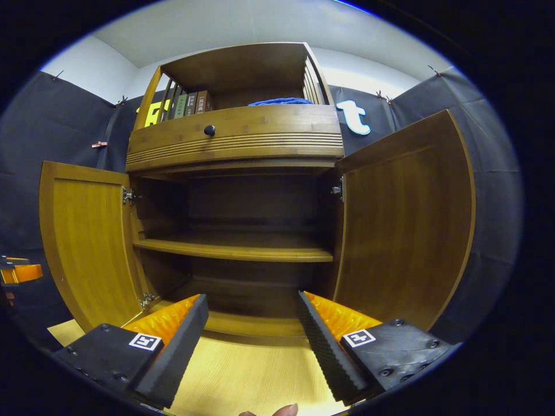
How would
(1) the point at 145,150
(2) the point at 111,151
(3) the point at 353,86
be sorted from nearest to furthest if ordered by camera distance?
(1) the point at 145,150 < (2) the point at 111,151 < (3) the point at 353,86

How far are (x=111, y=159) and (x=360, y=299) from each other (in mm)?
1243

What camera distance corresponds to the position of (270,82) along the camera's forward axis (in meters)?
0.68

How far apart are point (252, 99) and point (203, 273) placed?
95.8 cm

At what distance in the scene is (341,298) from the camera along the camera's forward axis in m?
0.32

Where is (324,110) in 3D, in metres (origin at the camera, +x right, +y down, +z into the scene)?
(0.117, -0.251, 0.360)

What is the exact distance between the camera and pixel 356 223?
29.8 cm

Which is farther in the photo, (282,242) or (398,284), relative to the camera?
(282,242)

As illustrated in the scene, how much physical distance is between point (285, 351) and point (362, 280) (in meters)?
0.42

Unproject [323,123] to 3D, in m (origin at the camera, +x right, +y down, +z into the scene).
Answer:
(0.106, -0.206, 0.358)

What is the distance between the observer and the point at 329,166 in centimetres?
36.8

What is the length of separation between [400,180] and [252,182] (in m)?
0.58

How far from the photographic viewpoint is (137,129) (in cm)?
37.3

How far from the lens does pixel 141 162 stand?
0.36 m

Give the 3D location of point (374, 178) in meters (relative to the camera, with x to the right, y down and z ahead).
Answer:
(0.144, -0.048, 0.241)

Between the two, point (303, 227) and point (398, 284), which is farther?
point (303, 227)

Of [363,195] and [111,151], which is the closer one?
[363,195]

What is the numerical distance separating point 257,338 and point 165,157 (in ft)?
2.25

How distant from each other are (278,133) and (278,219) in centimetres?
41.1

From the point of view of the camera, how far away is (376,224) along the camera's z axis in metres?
0.24

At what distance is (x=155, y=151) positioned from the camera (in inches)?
14.15

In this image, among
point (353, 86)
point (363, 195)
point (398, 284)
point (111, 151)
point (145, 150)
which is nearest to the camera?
point (398, 284)

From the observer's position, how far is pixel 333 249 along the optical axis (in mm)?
390
